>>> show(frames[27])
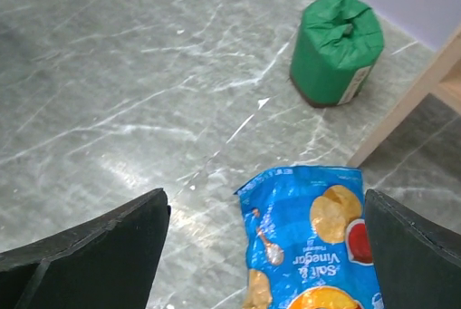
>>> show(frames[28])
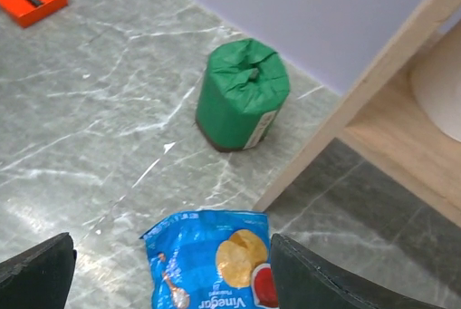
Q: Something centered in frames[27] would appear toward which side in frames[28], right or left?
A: left
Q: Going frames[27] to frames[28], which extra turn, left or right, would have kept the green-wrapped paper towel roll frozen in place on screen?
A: left
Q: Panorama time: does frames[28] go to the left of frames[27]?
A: no
